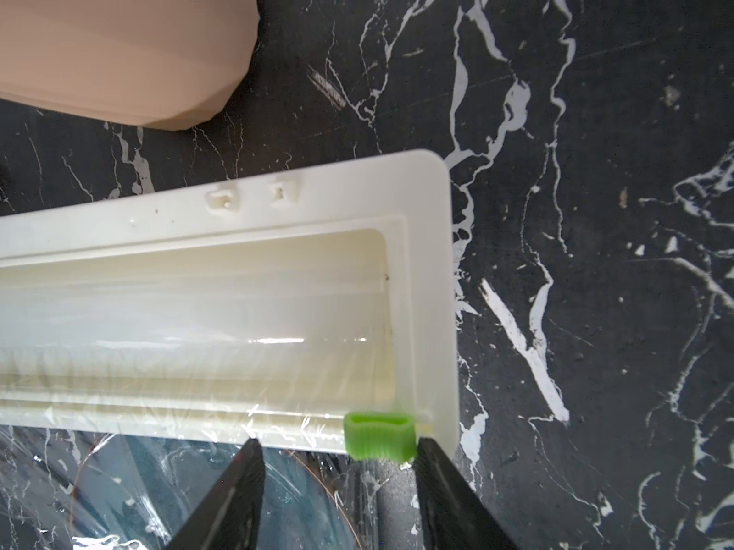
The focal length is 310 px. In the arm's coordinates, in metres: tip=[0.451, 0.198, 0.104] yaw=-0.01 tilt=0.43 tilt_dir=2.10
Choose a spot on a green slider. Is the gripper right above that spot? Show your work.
Green slider: at (379, 434)
Spot straight below the gripper: (343, 452)
Error right in the image ≈ 0.011 m
Error up in the image ≈ 0.008 m
Image right, in the arm's axes = (cos(yaw), sin(yaw)) = (cos(-0.01), sin(-0.01)) = (1.000, -0.010)
Image up, in the arm's axes = (-sin(yaw), cos(yaw)) = (0.010, 1.000)
Move = error right * image right + error up * image up = 0.011 * (1.000, -0.010) + 0.008 * (0.010, 1.000) = (0.011, 0.008) m
Goal = tip + move = (0.451, 0.198) + (0.011, 0.008) = (0.462, 0.206) m
Distance to move = sqrt(0.011^2 + 0.008^2) = 0.014 m
Lined up (within 0.02 m)? 0.014 < 0.02, so yes
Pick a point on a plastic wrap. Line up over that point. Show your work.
Plastic wrap: at (12, 487)
Spot straight below the gripper: (343, 452)
Error right in the image ≈ -0.317 m
Error up in the image ≈ -0.140 m
Image right, in the arm's axes = (cos(yaw), sin(yaw)) = (cos(-0.01), sin(-0.01)) = (1.000, -0.010)
Image up, in the arm's axes = (-sin(yaw), cos(yaw)) = (0.010, 1.000)
Move = error right * image right + error up * image up = -0.317 * (1.000, -0.010) + (-0.140) * (0.010, 1.000) = (-0.318, -0.137) m
Goal = tip + move = (0.451, 0.198) + (-0.318, -0.137) = (0.133, 0.061) m
Distance to move = sqrt((-0.318)^2 + (-0.137)^2) = 0.346 m
Already lined up (within 0.02 m)? 0.346 >= 0.02, so no
